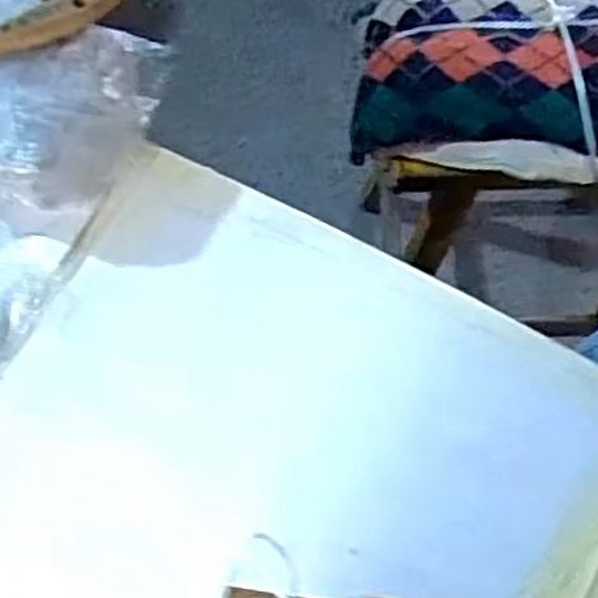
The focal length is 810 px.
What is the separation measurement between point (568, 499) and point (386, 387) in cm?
12.1

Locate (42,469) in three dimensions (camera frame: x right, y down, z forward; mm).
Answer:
(-152, 101, 469)

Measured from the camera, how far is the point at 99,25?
492 mm

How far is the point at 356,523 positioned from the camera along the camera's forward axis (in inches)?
17.98

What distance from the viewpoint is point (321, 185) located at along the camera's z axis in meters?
1.209

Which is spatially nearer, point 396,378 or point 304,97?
point 396,378

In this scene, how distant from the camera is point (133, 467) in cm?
47.1

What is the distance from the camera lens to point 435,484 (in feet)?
1.525

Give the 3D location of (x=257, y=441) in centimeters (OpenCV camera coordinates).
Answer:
(-2.5, 8.4, 47.3)

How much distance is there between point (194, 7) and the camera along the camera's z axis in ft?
4.341

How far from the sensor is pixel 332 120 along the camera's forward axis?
1249mm

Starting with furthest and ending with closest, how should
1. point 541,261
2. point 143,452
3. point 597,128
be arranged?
point 541,261 → point 597,128 → point 143,452

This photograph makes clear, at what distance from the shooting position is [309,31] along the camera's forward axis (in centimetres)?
132.5

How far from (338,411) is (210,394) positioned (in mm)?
77

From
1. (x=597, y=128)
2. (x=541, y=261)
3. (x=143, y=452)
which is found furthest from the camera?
(x=541, y=261)

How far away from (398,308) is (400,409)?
64 mm

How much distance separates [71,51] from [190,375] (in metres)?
0.204

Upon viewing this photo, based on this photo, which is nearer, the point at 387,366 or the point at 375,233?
the point at 387,366

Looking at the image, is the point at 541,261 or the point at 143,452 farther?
the point at 541,261

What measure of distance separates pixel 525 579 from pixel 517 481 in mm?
55

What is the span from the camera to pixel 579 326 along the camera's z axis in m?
1.082

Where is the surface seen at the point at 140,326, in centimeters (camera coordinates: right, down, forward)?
(-9.8, 1.7, 49.6)

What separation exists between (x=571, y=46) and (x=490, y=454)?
0.460 m
